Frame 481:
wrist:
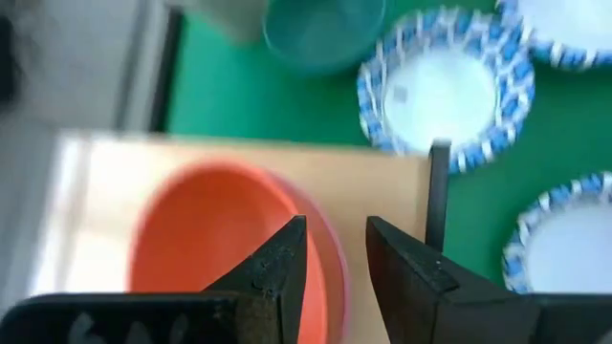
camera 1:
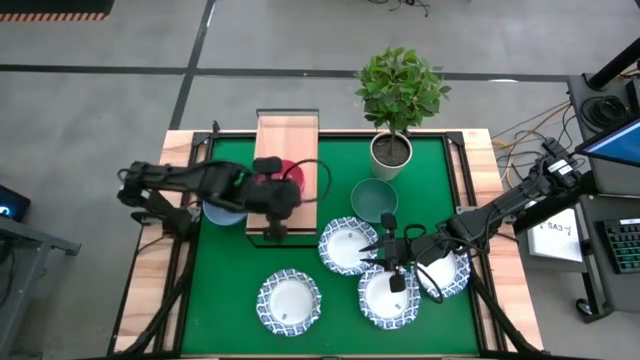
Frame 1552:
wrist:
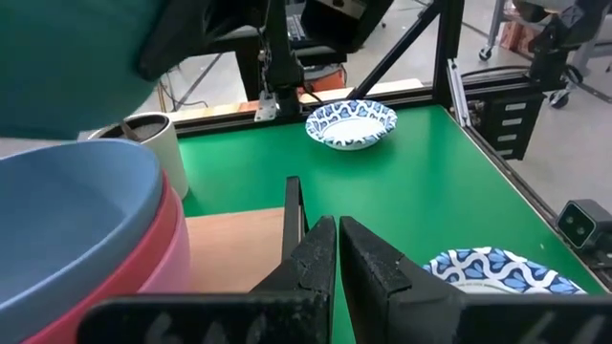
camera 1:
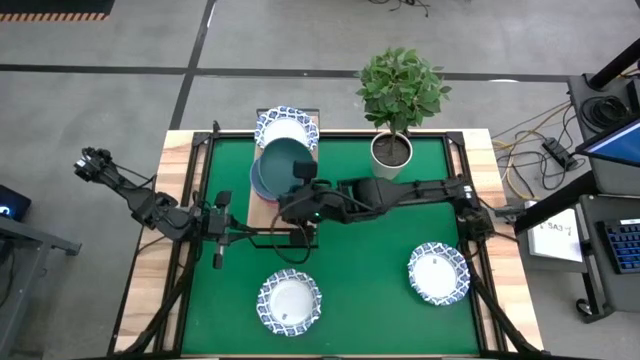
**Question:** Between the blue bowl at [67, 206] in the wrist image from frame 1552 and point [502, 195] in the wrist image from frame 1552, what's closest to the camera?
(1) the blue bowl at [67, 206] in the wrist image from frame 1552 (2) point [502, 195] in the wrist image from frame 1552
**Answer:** 1

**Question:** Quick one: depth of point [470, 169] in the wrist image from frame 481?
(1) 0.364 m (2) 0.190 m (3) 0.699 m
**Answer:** 1

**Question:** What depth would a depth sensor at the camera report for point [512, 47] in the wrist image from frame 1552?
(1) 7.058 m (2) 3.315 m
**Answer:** 2

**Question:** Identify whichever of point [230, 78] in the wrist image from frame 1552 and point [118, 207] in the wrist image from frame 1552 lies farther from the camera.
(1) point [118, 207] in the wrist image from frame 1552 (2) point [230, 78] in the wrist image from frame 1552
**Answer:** 2

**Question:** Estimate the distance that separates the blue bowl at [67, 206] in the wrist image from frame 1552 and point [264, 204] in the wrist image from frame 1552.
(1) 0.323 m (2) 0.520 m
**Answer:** 1

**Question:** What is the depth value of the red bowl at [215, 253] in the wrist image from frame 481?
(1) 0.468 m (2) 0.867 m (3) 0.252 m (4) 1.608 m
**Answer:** 3

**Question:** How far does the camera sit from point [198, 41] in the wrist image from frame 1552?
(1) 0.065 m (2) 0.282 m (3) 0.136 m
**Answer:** 3

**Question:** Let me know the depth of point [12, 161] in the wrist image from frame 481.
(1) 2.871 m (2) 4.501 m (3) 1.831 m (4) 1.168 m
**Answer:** 3

